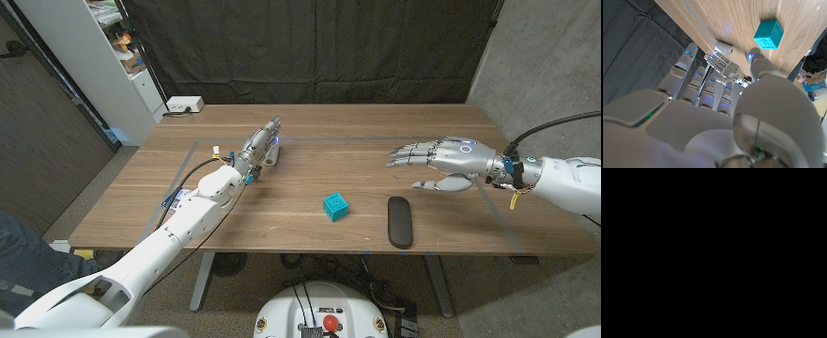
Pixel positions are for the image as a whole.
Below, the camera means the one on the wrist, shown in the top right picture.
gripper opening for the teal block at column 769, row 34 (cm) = 7.3
